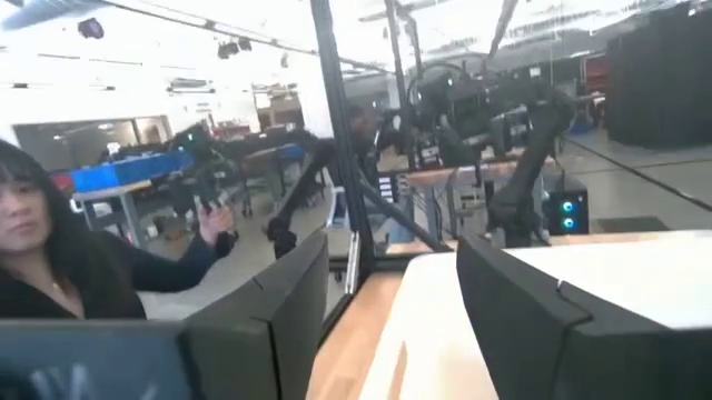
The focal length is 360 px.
pixel (296, 88) distance from lens (cm): 455
sensor-to-bin near (131, 171) distance (cm): 269
camera-to-pixel (92, 126) distance (cm): 361
